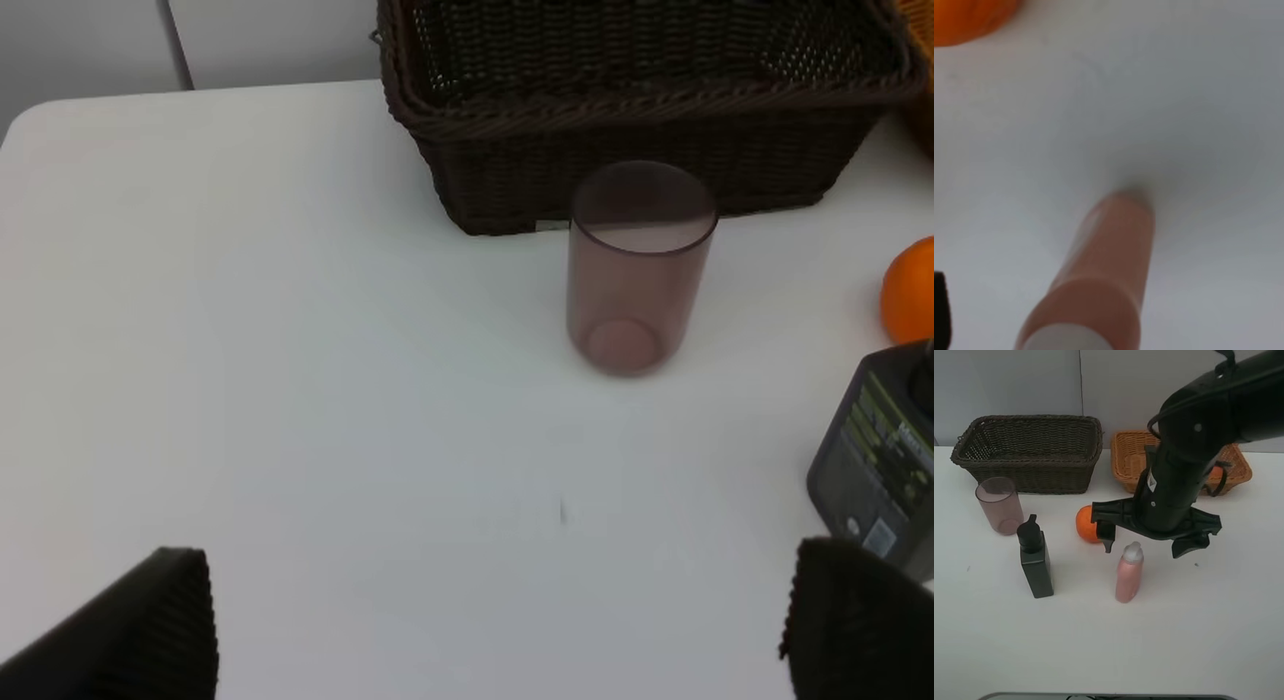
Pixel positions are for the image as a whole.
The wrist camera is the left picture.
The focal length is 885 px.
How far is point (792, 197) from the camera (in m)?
0.555
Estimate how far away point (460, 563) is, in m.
0.412
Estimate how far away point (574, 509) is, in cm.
42.9
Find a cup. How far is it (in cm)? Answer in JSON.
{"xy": [641, 266], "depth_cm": 40.6}
